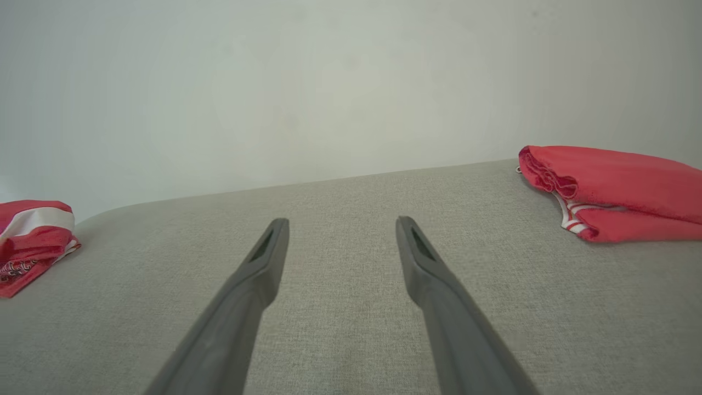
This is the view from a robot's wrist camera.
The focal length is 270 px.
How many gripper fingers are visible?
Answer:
There are two gripper fingers visible.
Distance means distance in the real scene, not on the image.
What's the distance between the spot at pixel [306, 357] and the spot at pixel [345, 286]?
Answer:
That's roughly 3 inches.
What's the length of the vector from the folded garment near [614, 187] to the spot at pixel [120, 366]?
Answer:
Looks like 18 inches.
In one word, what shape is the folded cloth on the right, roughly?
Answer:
Rectangular
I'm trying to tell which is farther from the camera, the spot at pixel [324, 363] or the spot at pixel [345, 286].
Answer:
The spot at pixel [345, 286], by depth.
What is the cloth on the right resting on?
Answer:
It is resting on a grey fabric-like surface.
